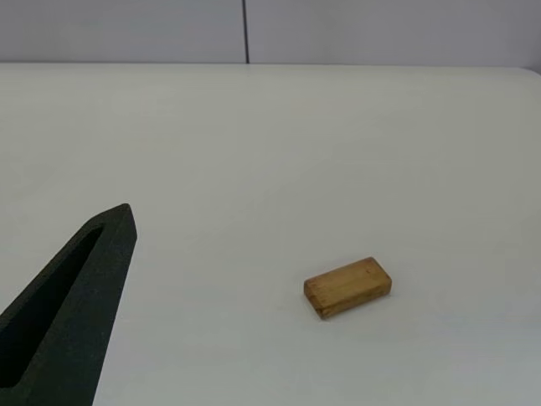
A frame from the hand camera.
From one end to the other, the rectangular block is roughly 6.3 cm.
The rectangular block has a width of 3.3 cm.
